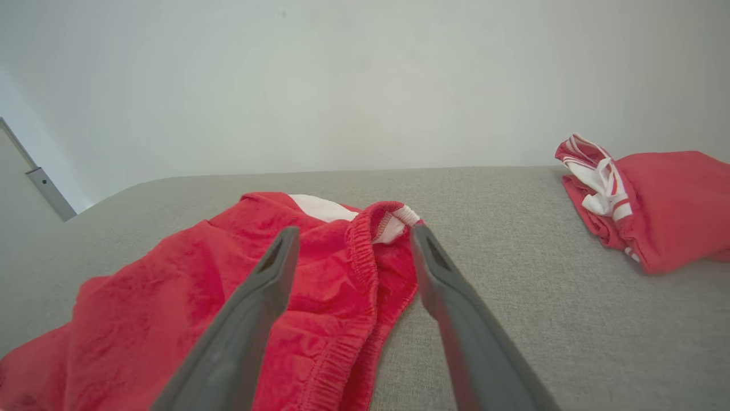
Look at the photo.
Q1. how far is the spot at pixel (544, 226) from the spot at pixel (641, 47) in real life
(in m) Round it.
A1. 0.40 meters.

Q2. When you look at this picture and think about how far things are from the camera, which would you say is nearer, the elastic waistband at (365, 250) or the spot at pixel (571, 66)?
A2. The elastic waistband at (365, 250).

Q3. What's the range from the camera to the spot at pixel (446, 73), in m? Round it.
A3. 0.49 meters.

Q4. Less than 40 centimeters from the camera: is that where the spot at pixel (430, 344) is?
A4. Yes.

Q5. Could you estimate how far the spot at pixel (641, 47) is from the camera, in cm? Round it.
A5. 40 centimeters.

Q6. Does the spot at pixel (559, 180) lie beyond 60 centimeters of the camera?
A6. No.

